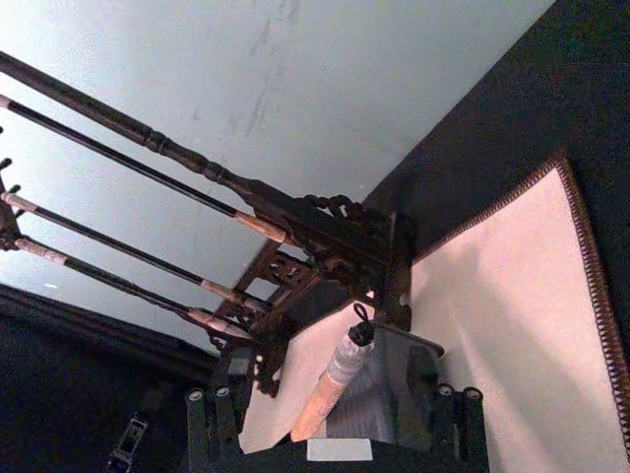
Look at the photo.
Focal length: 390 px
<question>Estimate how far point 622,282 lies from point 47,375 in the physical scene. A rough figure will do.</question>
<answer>~46 in</answer>
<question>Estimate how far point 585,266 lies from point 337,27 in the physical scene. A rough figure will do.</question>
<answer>~11 in</answer>
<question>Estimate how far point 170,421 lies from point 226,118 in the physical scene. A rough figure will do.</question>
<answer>~35 in</answer>
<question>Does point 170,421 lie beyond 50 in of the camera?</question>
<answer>no</answer>
